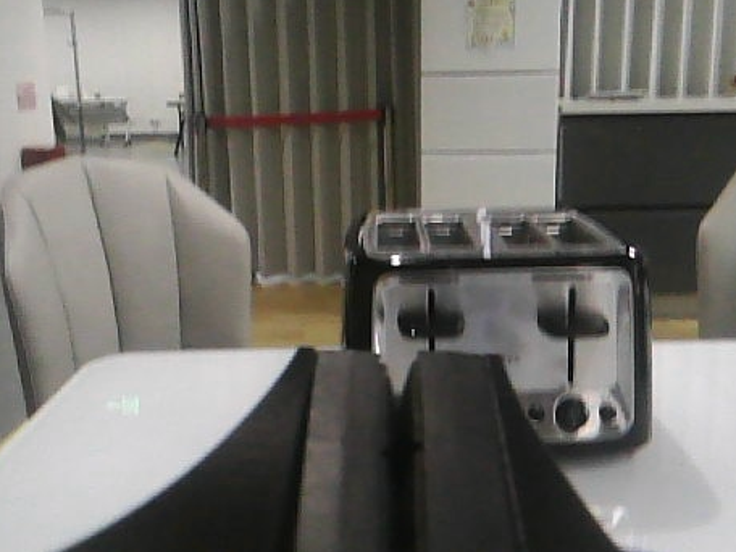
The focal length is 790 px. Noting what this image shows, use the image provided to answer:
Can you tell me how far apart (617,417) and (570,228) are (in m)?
0.19

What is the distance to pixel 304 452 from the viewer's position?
93mm

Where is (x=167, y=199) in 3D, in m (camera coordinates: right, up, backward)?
(-0.408, 0.157, -1.624)

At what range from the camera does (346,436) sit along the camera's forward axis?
0.319 feet

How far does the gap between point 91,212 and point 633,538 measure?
126.2 cm

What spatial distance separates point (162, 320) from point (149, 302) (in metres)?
0.05

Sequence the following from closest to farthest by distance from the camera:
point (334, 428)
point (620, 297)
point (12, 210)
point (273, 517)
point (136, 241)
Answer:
point (273, 517)
point (334, 428)
point (620, 297)
point (12, 210)
point (136, 241)

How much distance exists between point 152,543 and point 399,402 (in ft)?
0.16

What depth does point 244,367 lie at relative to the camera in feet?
2.99

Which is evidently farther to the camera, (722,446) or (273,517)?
(722,446)

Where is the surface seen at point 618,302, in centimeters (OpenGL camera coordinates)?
(20.3, -2.2, -63.6)

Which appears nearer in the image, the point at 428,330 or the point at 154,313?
the point at 428,330

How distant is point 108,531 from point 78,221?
154.3 cm

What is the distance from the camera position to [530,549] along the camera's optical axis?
7.7 cm

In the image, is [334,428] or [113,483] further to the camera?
[113,483]

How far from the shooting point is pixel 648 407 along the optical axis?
0.66 meters

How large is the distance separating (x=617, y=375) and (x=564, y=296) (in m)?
0.08

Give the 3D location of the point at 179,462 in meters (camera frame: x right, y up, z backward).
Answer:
(-0.159, -0.157, -0.693)

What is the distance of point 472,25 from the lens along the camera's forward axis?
10.496 feet

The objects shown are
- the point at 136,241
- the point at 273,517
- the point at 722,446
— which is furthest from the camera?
the point at 136,241

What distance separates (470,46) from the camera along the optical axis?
3224 mm

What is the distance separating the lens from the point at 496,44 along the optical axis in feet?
10.54

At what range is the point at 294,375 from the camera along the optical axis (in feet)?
0.37
